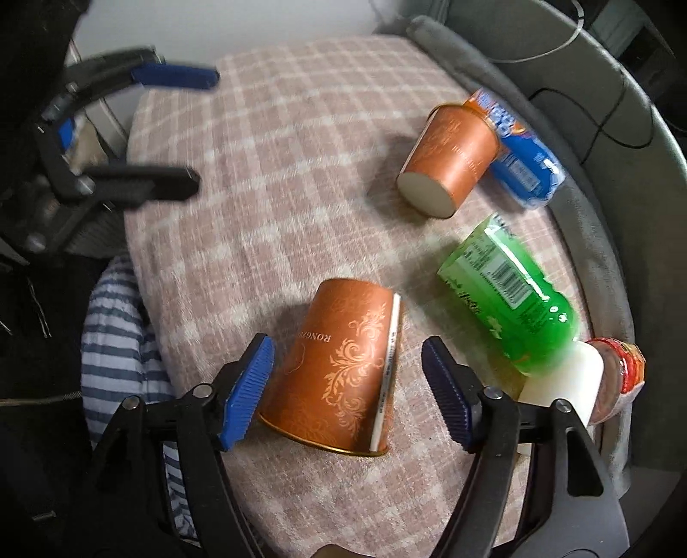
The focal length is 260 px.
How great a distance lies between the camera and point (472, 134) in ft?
0.553

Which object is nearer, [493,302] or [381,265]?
[493,302]

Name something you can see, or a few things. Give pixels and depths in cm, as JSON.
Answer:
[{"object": "orange paper cup", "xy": [344, 369], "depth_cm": 10.0}]

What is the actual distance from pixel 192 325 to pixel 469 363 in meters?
0.207

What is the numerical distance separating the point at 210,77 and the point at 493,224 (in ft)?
0.658

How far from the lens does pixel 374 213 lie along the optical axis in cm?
20.4

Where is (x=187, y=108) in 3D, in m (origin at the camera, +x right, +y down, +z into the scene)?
(-0.169, -0.175, 0.207)

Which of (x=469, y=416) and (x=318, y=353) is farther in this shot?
(x=318, y=353)

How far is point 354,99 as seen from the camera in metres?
0.240

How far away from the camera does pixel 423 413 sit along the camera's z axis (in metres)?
0.166

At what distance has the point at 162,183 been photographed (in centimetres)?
7.1

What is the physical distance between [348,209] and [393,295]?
97 mm

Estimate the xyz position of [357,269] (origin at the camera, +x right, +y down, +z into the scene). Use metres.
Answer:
(0.009, -0.001, 0.188)

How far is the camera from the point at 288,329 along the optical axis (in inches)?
6.65

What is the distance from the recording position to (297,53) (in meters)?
0.258

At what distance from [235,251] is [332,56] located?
0.288 meters

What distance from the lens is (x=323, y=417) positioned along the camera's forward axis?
8.8cm
